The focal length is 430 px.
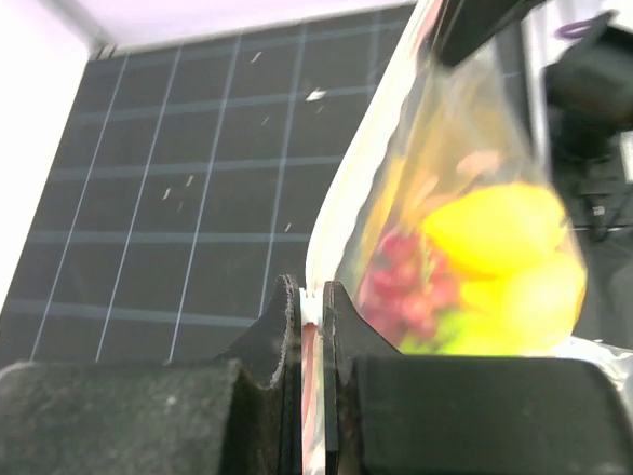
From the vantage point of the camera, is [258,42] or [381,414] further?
[258,42]

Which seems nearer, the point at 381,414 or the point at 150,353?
the point at 381,414

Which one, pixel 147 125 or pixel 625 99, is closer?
pixel 625 99

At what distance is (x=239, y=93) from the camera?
620mm

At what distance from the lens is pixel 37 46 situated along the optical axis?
0.690 metres

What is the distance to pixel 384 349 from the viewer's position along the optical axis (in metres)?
0.086

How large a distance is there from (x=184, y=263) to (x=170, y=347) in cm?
10.4

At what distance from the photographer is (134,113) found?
0.671m

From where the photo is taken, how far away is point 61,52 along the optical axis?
732mm

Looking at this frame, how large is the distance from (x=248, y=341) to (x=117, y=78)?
2.501 feet

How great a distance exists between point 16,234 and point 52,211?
6.3 cm

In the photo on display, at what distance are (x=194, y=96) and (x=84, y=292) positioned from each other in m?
0.323

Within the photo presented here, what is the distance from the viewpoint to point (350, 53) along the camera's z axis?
1.919 ft

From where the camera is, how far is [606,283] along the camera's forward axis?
391 mm

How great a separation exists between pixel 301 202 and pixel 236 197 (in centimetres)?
9.4

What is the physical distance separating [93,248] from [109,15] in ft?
1.434

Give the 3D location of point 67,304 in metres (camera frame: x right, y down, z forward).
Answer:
(-0.339, 0.092, 0.578)

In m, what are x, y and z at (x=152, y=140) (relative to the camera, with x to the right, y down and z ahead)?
(-0.246, -0.146, 0.638)

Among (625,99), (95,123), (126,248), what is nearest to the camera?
(625,99)

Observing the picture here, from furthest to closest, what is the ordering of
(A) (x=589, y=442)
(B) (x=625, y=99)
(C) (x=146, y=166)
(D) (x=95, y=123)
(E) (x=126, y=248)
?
(D) (x=95, y=123) → (C) (x=146, y=166) → (E) (x=126, y=248) → (B) (x=625, y=99) → (A) (x=589, y=442)

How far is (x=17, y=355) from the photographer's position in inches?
22.53

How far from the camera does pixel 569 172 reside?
43.0 centimetres

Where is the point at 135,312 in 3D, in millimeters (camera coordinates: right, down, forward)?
(-230, 95, 541)
